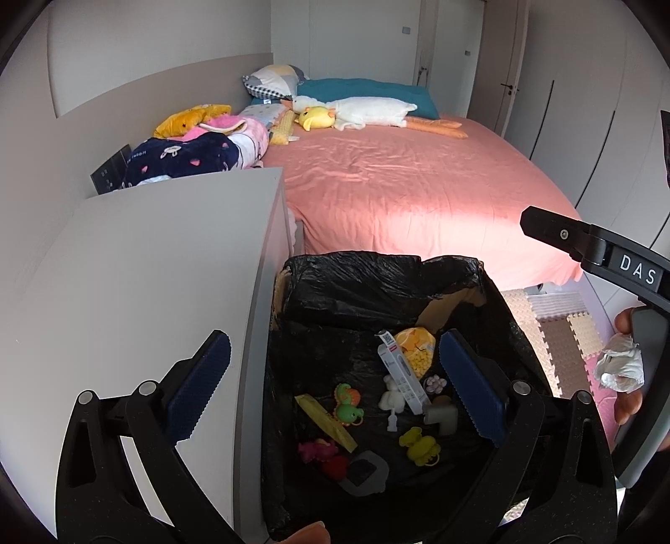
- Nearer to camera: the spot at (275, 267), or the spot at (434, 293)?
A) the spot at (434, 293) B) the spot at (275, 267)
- B
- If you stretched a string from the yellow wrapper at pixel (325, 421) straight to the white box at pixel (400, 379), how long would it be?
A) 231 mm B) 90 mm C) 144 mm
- C
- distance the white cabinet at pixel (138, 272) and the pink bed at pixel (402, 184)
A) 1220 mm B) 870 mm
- B
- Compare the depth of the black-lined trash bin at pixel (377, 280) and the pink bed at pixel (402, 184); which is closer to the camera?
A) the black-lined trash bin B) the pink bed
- A
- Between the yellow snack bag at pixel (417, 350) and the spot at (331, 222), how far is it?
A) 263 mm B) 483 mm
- B
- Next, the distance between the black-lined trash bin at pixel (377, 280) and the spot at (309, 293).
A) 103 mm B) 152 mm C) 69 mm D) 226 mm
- A
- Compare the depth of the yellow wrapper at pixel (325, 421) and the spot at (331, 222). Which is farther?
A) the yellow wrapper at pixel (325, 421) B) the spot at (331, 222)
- B
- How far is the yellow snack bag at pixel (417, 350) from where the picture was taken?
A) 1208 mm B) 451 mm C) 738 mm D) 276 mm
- B
